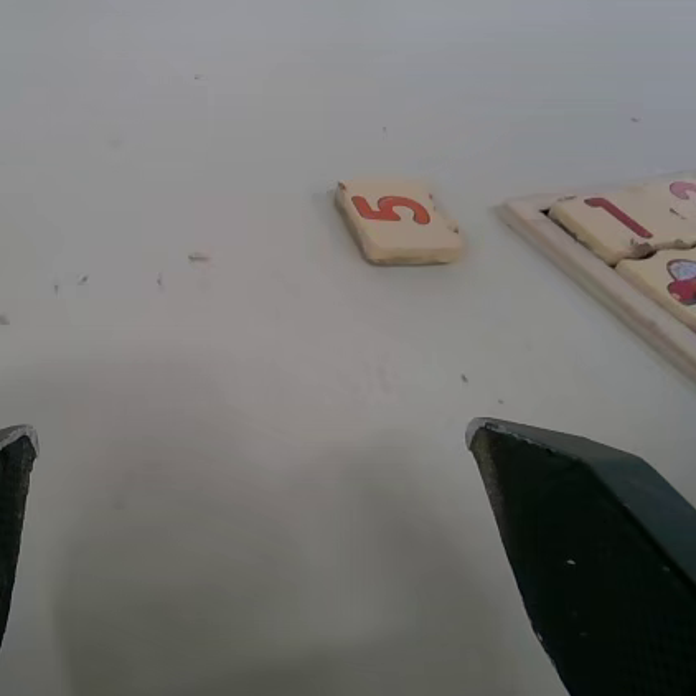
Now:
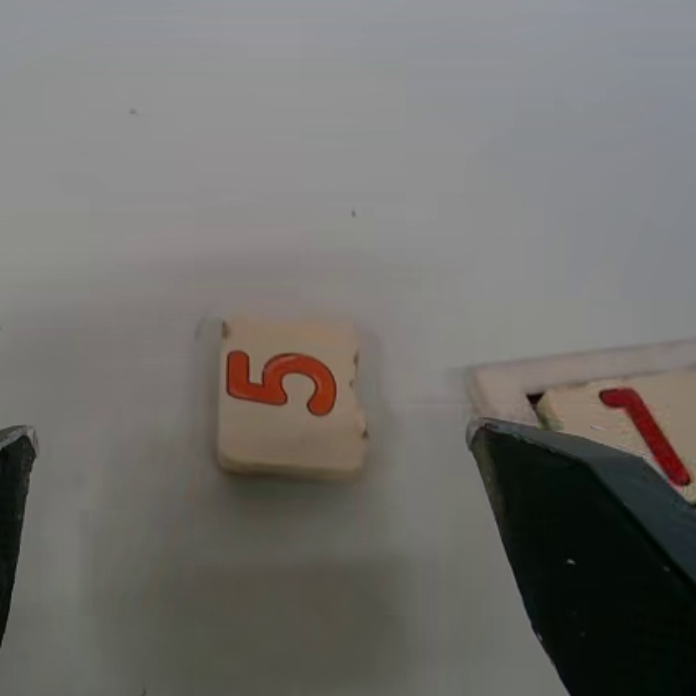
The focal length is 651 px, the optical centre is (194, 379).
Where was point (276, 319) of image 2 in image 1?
[370, 180]
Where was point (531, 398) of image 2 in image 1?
[544, 211]
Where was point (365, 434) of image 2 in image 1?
[456, 231]
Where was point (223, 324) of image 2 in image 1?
[339, 184]
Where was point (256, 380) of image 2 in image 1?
[376, 209]
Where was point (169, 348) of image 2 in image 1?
[305, 202]
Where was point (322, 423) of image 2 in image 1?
[427, 227]
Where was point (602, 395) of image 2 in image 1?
[586, 201]
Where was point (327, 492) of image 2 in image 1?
[443, 266]
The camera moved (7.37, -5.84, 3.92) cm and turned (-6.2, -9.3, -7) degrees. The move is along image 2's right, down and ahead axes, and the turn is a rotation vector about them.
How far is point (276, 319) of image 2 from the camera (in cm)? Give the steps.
Match in image 1: (370, 180)
Lens distortion: small
Without the rotation = (370, 180) rotated by (6.2, 9.3, 7) degrees = (530, 117)
Parallax in x = 530 - 276 = 254 px
Pixels from centre = 530 - 194 = 336 px
Depth = (focal length × move right - pixels from centre × move ahead) / parallax = (651 × 7.37 - 336 × 3.92) / 254 = (4797.87 - 1317.12) / 254 = 3480.75 / 254 = 13.7 cm
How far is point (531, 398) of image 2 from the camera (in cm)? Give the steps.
Match in image 1: (544, 211)
Lens distortion: small
Without the rotation = (544, 211) rotated by (6.2, 9.3, 7) degrees = (736, 167)
Parallax in y = 167 - 398 = -231 px
Pixels from centre = 167 - 379 = -212 px
Depth = (focal length × move down - pixels from centre × move ahead) / parallax = (651 × (-5.84) - (-212) × 3.92) / (-231) = (-3801.84 - (-831.04)) / (-231) = -2970.8 / (-231) = 12.9 cm
